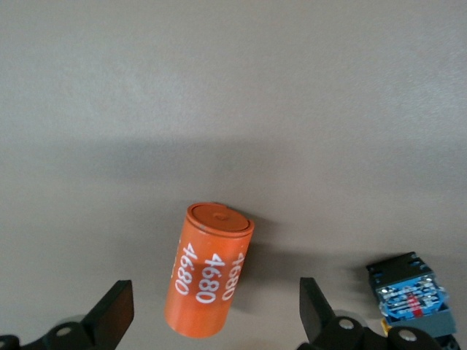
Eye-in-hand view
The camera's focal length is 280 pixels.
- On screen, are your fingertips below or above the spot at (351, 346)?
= above
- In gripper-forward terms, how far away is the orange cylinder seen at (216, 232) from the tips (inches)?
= 0.2
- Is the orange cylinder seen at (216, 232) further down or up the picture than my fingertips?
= up
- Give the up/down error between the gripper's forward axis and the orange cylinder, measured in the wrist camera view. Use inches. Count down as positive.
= -1.2
